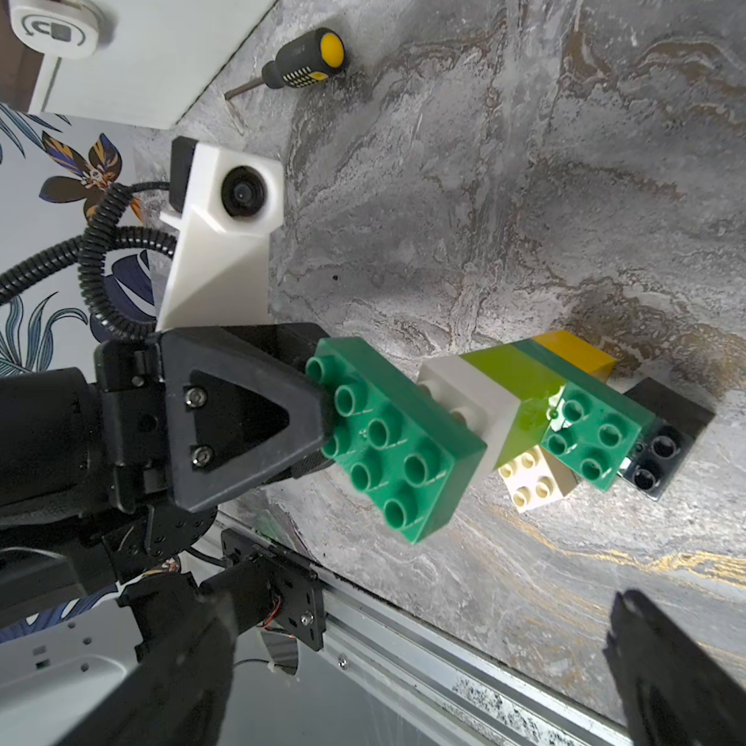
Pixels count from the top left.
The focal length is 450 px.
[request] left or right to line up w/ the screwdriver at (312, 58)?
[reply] left
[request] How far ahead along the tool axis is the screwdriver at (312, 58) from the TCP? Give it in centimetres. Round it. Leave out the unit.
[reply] 30
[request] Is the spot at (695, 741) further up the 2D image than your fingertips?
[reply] no
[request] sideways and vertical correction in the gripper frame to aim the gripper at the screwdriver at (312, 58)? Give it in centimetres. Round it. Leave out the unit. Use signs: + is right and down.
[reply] [-8, -12]
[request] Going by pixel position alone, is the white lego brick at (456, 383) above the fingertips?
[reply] yes
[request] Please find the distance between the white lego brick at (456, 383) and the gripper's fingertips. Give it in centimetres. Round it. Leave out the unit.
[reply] 7
